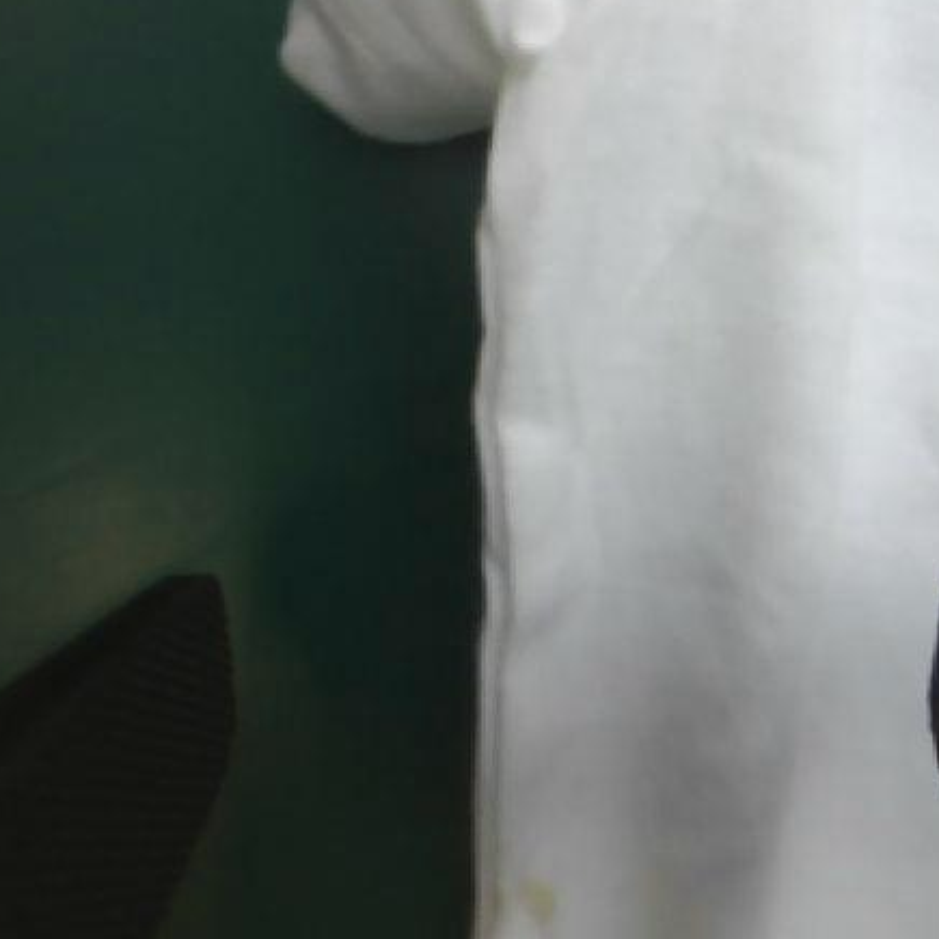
What is the Euclidean distance from the gripper fingertips to the T-shirt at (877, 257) (centimetres)? Tell me briefly. -> Something like 6.1 cm.
